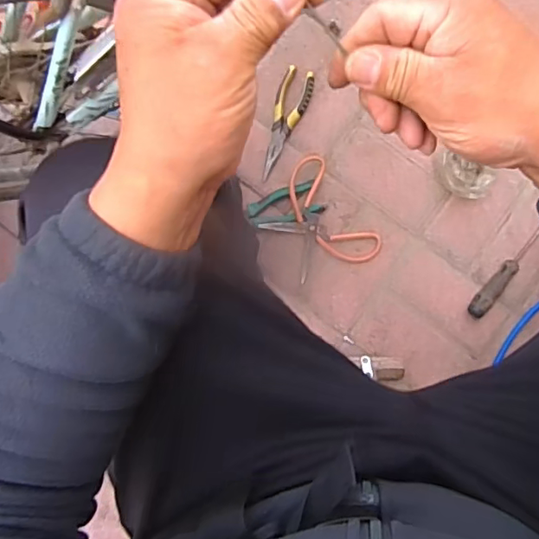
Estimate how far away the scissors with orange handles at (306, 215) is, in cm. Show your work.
Opposite edges: (300, 160), (374, 259)
Physical size across the view ≈ 20.5 cm
Size in pixels = √((374 - 300)² + (259 - 160)²) = 124 px
Focal length ≈ 540 px
Distance from the camera = focal length · physical size / size in pixels = 540 · 20.5 / 124 = 89.3 cm
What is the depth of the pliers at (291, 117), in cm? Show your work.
Opposite edges: (306, 72), (271, 173)
Physical size across the view ≈ 18.0 cm
Size in pixels = √((306 - 271)² + (173 - 72)²) = 107 px
Distance from the camera = focal length · physical size / size in pixels = 540 · 18.0 / 107 = 90.8 cm
